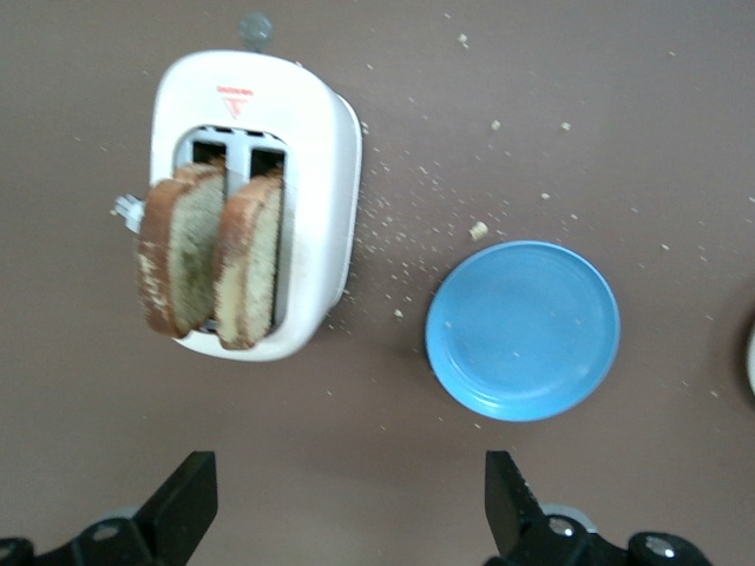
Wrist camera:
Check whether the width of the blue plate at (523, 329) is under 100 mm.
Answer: no
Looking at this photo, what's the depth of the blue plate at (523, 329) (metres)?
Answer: Looking through the camera, the blue plate at (523, 329) is about 0.494 m away.
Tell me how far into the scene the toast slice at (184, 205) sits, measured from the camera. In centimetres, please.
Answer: Measured from the camera, the toast slice at (184, 205) is 26.8 cm away.
